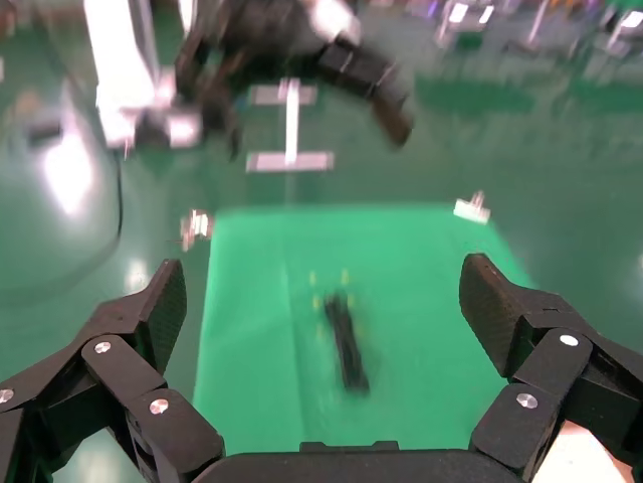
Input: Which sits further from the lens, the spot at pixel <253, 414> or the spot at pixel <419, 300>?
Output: The spot at pixel <419, 300>
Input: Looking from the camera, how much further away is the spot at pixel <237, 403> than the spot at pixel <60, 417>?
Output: Approximately 19 in
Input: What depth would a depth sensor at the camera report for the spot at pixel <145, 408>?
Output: Approximately 3 in
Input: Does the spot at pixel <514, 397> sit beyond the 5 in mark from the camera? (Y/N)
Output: N
